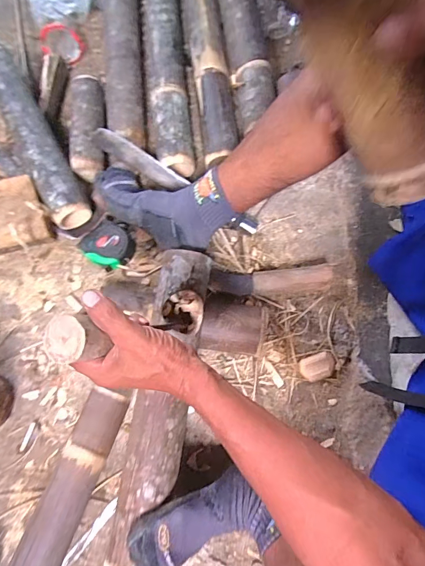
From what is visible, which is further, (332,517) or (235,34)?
(235,34)

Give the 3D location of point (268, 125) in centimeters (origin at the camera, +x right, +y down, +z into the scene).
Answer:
(7.2, -20.3, 47.5)

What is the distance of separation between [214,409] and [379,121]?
26.7 centimetres

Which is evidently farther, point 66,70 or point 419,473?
point 66,70

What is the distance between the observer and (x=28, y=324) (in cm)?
60.6

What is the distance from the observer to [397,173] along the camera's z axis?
0.992 feet

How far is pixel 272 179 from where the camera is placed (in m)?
0.490

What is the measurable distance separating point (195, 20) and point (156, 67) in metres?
0.131

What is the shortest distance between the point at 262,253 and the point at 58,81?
20.26 inches

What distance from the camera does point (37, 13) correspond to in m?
0.705

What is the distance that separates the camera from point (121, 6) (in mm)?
699

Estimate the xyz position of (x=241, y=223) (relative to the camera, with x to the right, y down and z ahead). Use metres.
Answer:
(0.051, -0.103, 0.630)

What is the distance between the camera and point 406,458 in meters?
0.397

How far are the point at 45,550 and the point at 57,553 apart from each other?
0.018m

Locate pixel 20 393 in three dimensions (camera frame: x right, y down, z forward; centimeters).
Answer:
(-31.7, 18.3, 57.3)

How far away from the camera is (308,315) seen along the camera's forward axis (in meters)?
0.619

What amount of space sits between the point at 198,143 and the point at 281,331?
0.386 meters

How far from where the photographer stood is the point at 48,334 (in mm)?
306

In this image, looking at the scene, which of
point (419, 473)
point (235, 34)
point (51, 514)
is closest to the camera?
point (419, 473)

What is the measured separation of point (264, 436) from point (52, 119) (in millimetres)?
676

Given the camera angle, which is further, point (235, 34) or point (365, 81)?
point (235, 34)

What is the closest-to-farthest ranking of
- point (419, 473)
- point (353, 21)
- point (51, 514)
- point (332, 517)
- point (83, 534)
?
1. point (353, 21)
2. point (332, 517)
3. point (419, 473)
4. point (51, 514)
5. point (83, 534)

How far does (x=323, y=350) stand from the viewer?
0.601 metres
